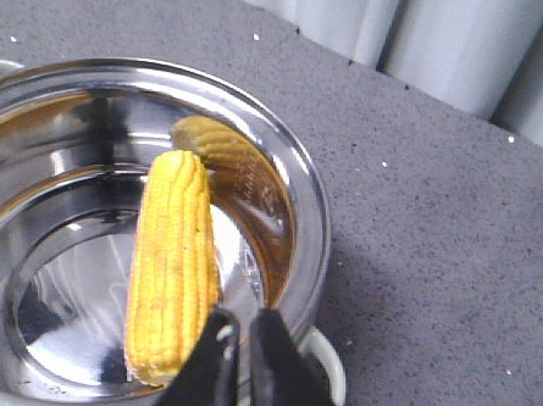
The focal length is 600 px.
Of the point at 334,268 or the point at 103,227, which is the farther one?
the point at 334,268

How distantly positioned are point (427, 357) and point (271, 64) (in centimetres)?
33.5

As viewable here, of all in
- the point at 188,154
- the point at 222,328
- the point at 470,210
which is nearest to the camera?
the point at 222,328

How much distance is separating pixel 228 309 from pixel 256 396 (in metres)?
0.284

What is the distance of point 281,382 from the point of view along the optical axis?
0.086m

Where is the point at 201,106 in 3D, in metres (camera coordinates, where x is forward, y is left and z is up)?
(0.373, 0.044, 0.061)

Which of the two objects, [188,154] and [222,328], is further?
[188,154]

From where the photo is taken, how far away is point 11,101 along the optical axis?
13.79 inches

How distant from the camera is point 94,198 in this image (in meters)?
0.404

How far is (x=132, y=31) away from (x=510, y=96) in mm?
391

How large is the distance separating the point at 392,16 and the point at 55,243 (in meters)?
0.387

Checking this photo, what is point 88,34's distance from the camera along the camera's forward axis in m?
0.607

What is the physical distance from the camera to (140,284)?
12.87 inches

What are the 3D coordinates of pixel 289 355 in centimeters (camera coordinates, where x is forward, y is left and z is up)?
(9.4, -0.3, -2.4)

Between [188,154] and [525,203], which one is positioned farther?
[525,203]

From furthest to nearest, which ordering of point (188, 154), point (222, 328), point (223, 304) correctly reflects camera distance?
1. point (188, 154)
2. point (223, 304)
3. point (222, 328)

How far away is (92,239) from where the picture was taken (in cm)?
40.4

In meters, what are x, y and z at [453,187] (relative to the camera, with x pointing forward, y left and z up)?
(0.539, -0.161, 0.014)

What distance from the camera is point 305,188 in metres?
0.334

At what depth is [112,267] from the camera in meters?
0.395

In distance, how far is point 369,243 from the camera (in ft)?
1.588

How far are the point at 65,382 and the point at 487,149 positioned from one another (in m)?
0.428

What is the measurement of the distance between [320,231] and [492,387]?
0.195 metres
